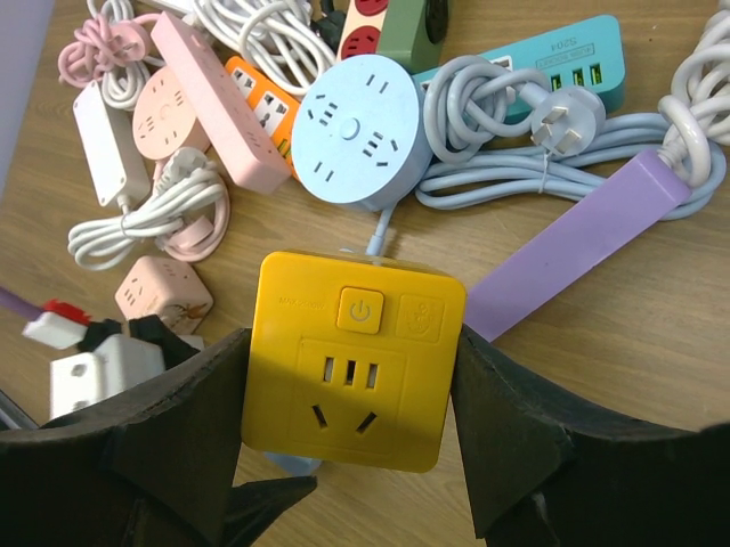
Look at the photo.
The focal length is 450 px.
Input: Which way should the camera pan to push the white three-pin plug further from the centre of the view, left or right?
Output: left
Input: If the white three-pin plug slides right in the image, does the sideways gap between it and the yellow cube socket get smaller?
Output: no
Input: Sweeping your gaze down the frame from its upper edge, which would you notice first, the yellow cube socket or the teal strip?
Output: the teal strip
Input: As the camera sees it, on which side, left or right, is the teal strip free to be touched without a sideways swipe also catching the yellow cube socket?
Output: right
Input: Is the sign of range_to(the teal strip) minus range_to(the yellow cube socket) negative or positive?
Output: positive
